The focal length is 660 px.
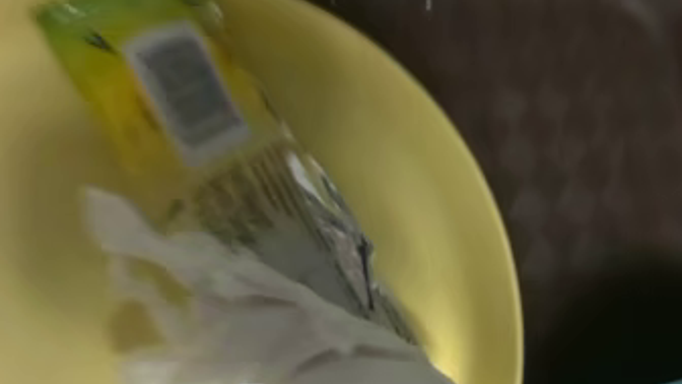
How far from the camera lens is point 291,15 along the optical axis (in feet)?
0.582

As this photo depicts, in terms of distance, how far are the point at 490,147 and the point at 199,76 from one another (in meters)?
0.098

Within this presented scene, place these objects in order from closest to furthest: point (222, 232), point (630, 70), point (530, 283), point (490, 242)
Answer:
point (222, 232) → point (490, 242) → point (530, 283) → point (630, 70)

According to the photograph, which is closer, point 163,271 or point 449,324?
point 163,271

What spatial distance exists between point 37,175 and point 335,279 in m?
0.082

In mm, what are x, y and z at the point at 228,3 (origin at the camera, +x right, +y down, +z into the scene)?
(-29, -49, 173)

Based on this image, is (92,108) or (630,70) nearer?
(92,108)

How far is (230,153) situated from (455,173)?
6.4 cm

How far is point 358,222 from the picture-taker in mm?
188

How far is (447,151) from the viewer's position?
183 mm

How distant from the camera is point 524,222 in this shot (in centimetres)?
20.8

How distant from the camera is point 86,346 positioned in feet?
0.546

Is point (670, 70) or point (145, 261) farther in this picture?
point (670, 70)

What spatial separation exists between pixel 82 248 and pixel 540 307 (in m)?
0.134

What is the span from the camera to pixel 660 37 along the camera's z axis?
23.5cm

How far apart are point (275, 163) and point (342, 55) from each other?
0.042 meters

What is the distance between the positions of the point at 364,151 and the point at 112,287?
0.251ft

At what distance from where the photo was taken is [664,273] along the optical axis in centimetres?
21.7

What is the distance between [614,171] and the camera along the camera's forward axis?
0.220 meters

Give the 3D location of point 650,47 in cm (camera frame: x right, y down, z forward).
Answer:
(11.2, -5.2, 23.4)

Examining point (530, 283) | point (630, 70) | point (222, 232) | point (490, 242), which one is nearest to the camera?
point (222, 232)

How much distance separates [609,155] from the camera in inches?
8.71

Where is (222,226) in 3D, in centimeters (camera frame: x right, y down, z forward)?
(-2.6, 0.8, 14.9)
